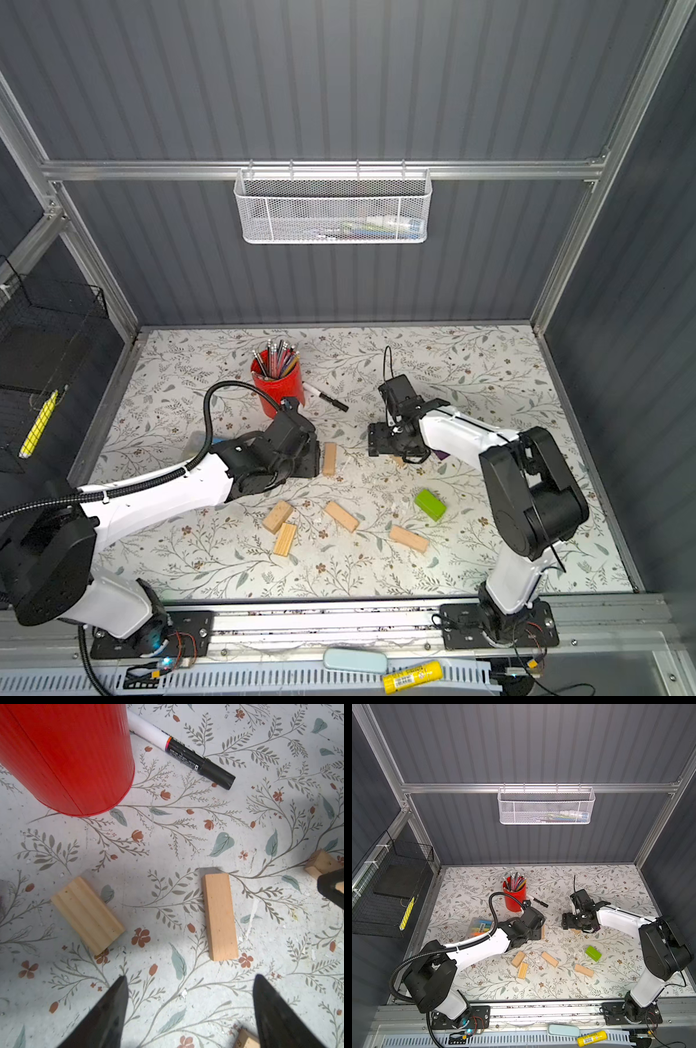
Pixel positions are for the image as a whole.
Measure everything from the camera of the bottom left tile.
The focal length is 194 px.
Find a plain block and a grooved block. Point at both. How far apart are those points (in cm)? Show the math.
Plain block: pixel (220, 917), depth ≈ 18.3 cm
Grooved block: pixel (87, 914), depth ≈ 16.4 cm
Difference in the image plane ≈ 11.5 cm
Depth difference = 18.3 - 16.4 = 1.9 cm
Straight-line distance = √(difference in the image plane² + depth difference²) = √(11.5² + 1.9²) = 11.7 cm
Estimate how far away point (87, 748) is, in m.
0.13
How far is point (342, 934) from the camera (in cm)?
21.7
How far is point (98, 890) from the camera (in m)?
0.18
